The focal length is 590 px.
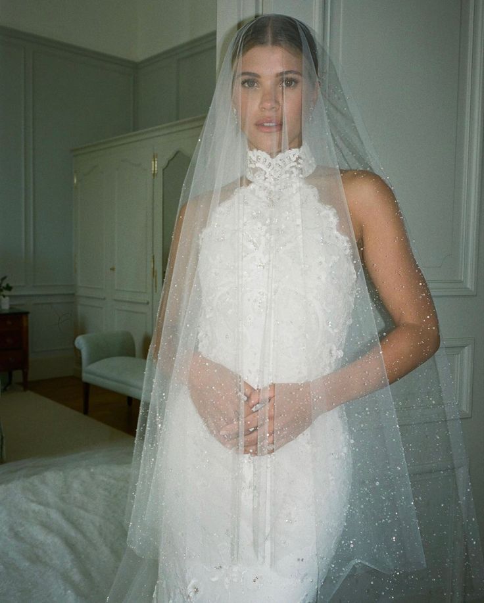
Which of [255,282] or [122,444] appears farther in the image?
[122,444]

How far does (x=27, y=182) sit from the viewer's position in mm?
5262

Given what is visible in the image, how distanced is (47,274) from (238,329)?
15.7 feet

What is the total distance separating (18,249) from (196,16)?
2548 mm

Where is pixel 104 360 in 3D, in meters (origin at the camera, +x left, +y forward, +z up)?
(0.97, 4.13, -0.42)

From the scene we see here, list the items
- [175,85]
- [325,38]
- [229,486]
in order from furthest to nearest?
[175,85], [325,38], [229,486]

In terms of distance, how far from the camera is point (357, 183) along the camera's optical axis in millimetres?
1035

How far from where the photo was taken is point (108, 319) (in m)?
5.18

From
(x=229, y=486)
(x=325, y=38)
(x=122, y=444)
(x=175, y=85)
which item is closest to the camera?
(x=229, y=486)

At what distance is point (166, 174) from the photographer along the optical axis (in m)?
4.52

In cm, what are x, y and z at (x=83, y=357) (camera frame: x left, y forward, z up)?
(112, 414, -39)

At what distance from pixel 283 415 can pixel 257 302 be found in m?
0.20

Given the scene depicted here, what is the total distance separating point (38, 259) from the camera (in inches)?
211

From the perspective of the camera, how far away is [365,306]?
1022mm

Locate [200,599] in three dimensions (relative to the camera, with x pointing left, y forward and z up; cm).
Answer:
(7, 98, -49)

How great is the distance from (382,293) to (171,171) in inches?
144

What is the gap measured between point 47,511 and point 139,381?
2.22m

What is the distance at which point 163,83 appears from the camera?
5.41 m

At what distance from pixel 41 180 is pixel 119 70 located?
1.35 meters

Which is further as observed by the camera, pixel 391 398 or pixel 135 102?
pixel 135 102

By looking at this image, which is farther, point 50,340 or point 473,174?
point 50,340

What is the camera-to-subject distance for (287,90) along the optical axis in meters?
1.03

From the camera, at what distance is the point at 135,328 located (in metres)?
4.89
